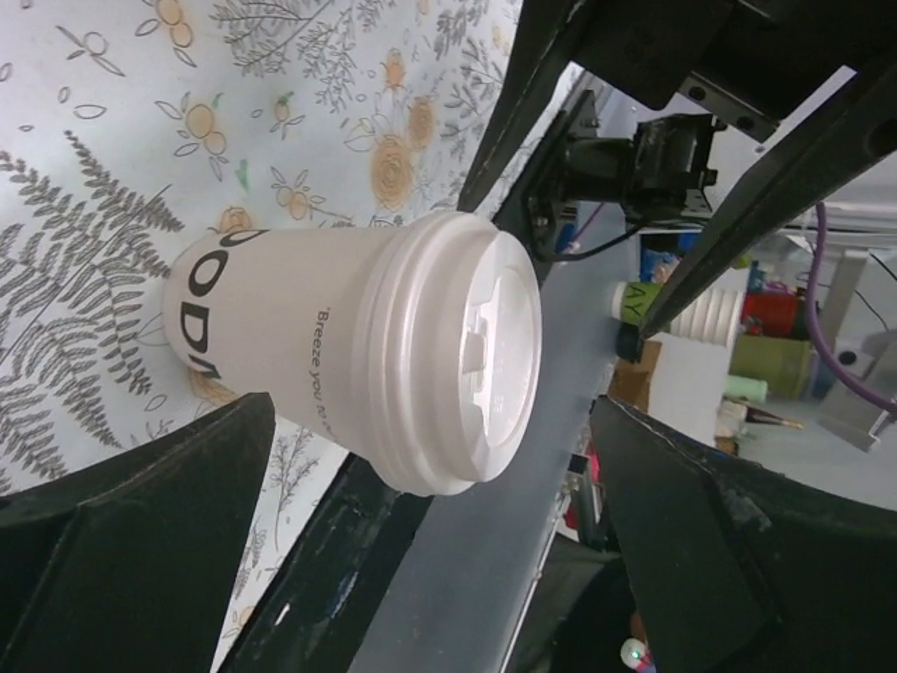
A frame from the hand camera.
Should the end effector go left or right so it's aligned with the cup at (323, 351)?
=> Left, I think.
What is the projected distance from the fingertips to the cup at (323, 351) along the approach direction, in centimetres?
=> 1.6 centimetres from the fingertips.
